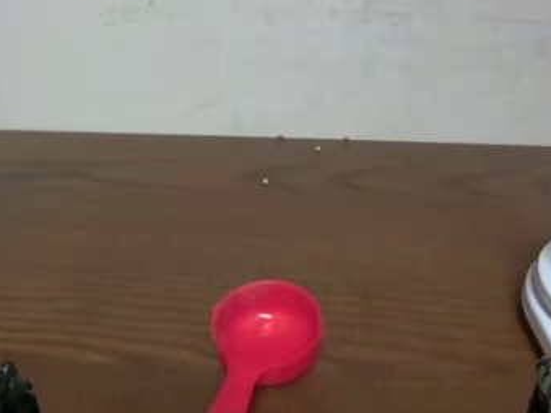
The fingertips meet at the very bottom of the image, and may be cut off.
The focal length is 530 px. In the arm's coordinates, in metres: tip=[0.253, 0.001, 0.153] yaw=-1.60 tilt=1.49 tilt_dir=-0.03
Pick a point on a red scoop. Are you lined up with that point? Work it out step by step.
Red scoop: pixel (268, 327)
Where the gripper would land if lowered vertically: below the image
Offset right in the image ≈ -0.006 m
Offset up in the image ≈ 0.181 m
Image right, in the arm's axes = (cos(yaw), sin(yaw)) = (cos(-1.60), sin(-1.60)) = (-0.029, -1.000)
Image up, in the arm's axes = (-sin(yaw), cos(yaw)) = (1.000, -0.029)
Move = offset right · image right + offset up · image up = -0.006 · (-0.029, -1.000) + 0.181 · (1.000, -0.029) = (0.181, 0.001) m
Target = tip + move = (0.253, 0.001) + (0.181, 0.001) = (0.434, 0.002) m
Distance to move = √(0.181² + 0.001²) = 0.181 m
Lined up (within 0.02 m)? 0.181 ≥ 0.02, so no
